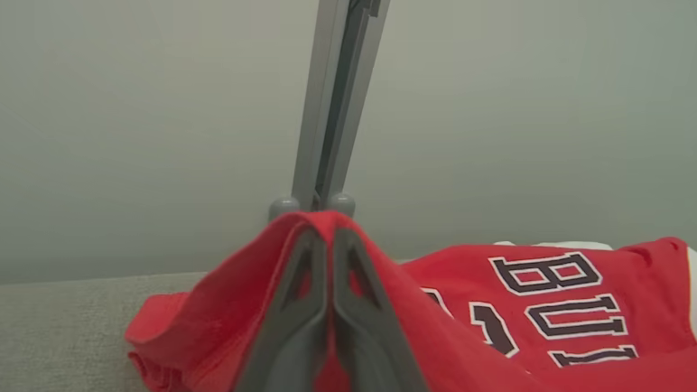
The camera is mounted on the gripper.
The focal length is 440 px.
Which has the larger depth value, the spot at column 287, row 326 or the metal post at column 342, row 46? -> That's the metal post at column 342, row 46.
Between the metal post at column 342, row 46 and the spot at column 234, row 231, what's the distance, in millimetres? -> Roughly 268 millimetres.
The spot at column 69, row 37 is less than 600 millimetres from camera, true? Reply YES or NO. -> YES
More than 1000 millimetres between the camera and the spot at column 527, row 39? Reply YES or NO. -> NO
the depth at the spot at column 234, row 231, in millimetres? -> It's 573 millimetres away.
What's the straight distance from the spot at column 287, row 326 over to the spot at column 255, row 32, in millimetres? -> Around 409 millimetres, point to point.
